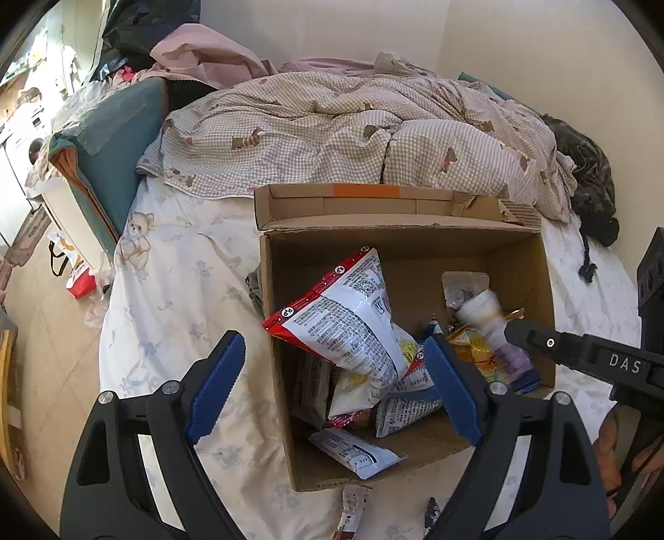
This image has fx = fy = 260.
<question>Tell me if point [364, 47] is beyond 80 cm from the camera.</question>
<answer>yes</answer>
